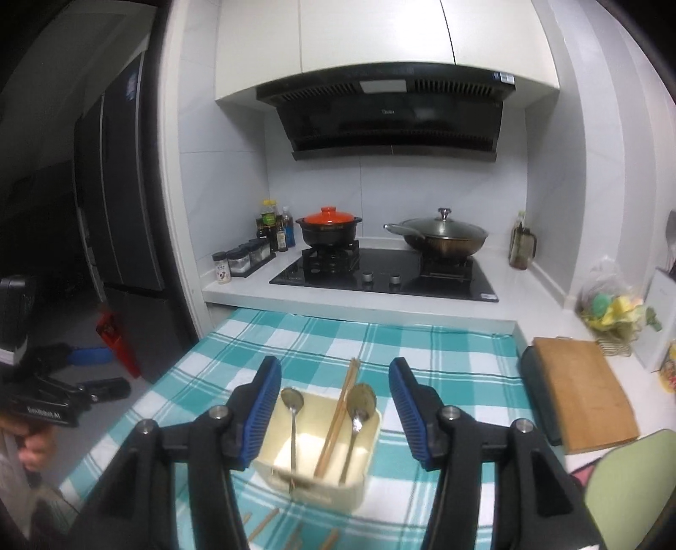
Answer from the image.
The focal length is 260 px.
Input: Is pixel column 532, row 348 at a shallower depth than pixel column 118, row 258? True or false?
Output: True.
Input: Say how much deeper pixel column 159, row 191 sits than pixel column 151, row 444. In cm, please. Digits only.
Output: 60.3
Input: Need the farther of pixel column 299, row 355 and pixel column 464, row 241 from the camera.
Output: pixel column 464, row 241
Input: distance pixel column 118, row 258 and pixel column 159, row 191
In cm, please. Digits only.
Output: 59.2
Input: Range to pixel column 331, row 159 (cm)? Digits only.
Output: 109.5
